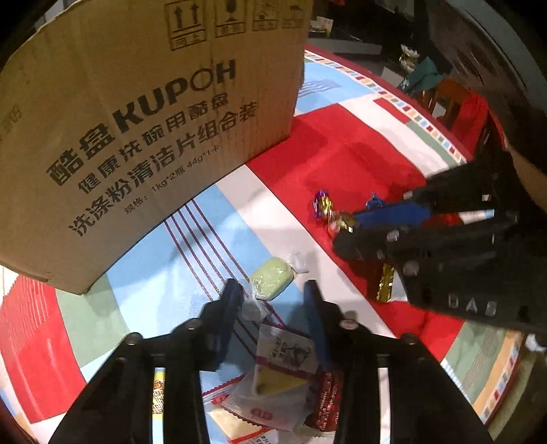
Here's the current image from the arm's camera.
What's the depth of pixel (432, 161) in this frame?
Depth: 7.6 in.
What's the depth of pixel (406, 137) in this frame?
Depth: 8.1 in.
What's the depth of pixel (148, 119) in this frame?
Depth: 2.9 in.
What's the depth of pixel (204, 185) in this frame?
Depth: 5.9 in.
What's the depth of pixel (321, 166) in this frame?
Depth: 6.7 in.
What's the depth of pixel (331, 273) in this frame?
Depth: 5.2 in.
Say the depth of pixel (186, 331).
It's roughly 2.8 in from the lens.
